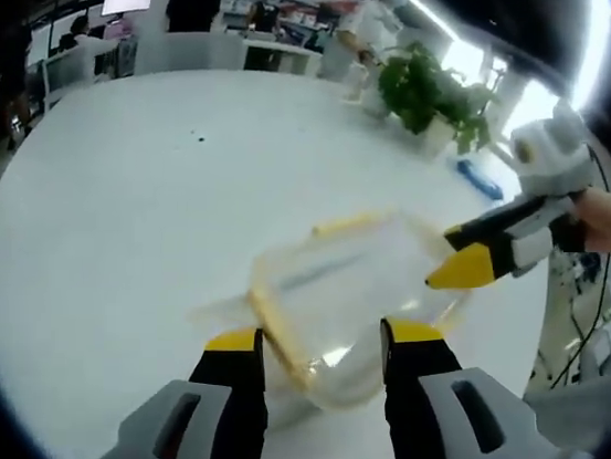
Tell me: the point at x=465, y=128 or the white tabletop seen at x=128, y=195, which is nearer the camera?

The white tabletop seen at x=128, y=195.

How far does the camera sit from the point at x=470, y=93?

About 435 mm.

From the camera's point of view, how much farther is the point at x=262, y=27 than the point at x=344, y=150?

About 2257 mm.

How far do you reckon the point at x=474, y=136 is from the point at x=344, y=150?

About 452 mm.

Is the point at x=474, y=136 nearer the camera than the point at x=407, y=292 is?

No.

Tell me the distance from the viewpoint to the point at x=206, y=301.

About 181 mm.

